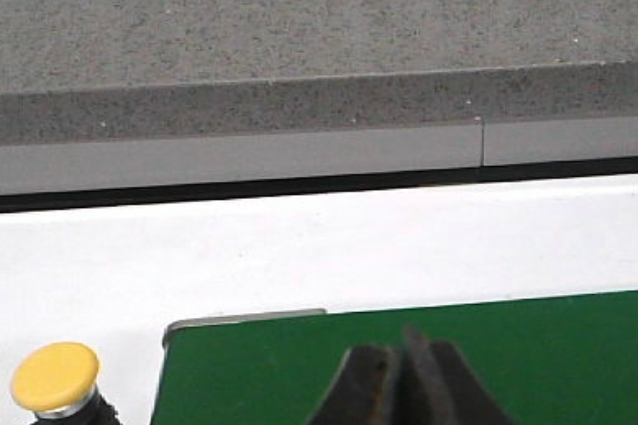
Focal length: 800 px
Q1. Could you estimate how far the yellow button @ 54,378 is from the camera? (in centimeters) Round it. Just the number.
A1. 37

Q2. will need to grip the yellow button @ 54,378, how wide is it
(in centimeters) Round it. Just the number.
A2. 4

